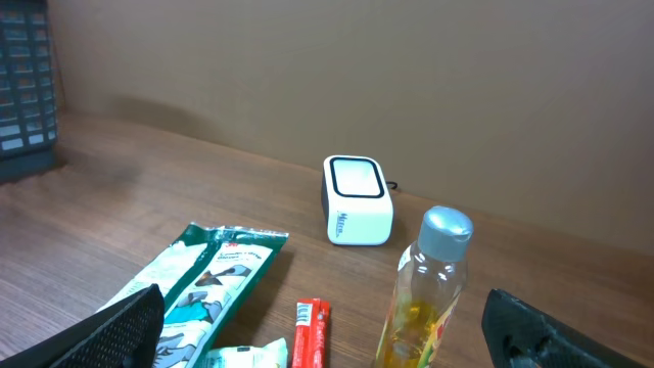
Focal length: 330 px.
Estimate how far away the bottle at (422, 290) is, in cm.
20.6
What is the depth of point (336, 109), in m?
0.630
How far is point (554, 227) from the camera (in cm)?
56.0
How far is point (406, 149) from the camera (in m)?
0.607
